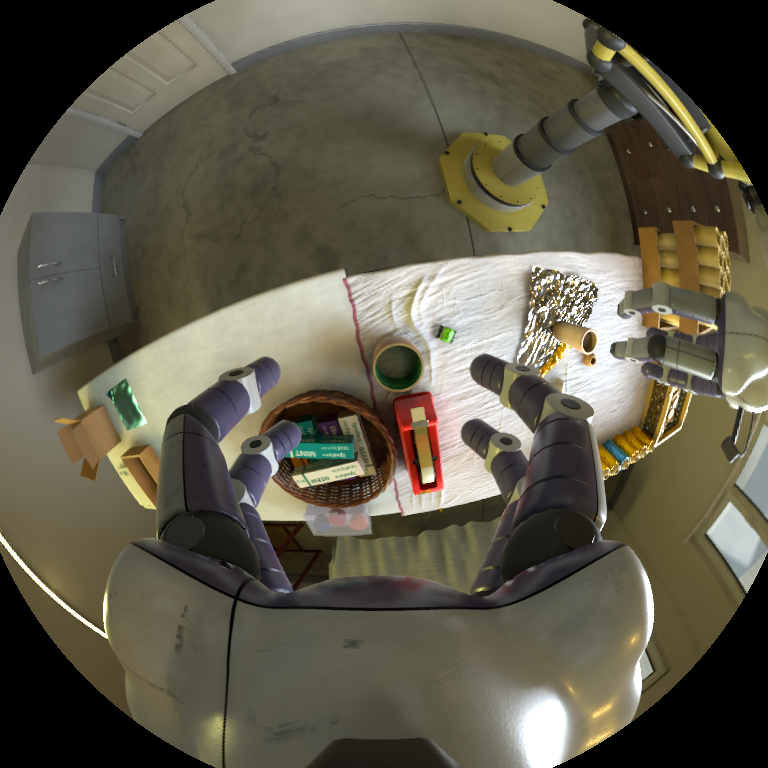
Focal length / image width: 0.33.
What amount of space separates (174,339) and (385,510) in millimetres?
669

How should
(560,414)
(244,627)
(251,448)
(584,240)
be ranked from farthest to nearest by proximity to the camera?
1. (584,240)
2. (251,448)
3. (560,414)
4. (244,627)

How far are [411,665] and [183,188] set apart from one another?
1.820 metres

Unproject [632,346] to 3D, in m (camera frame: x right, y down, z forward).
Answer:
(0.294, -0.044, 0.194)

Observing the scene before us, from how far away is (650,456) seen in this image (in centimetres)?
133.0

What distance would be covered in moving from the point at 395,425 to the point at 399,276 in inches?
11.30

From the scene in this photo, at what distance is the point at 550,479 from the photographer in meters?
0.062

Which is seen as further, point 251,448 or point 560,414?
point 251,448

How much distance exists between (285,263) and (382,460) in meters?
1.009

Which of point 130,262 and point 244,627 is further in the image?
point 130,262

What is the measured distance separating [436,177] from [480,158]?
0.239 metres

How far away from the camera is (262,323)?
0.424 metres

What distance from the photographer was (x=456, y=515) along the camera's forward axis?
1.702 metres

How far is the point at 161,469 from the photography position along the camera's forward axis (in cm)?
6.1

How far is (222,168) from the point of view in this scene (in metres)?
0.798

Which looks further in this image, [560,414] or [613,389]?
[613,389]

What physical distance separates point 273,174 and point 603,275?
138.6 centimetres

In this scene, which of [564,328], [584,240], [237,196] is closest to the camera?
[564,328]

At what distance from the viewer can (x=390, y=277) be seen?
40.1 cm

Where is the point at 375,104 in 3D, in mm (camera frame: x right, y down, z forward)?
(-43, -1412, 708)

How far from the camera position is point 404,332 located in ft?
1.431

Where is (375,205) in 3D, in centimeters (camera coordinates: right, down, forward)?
(-3.9, -81.2, 95.2)

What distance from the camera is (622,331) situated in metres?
0.429
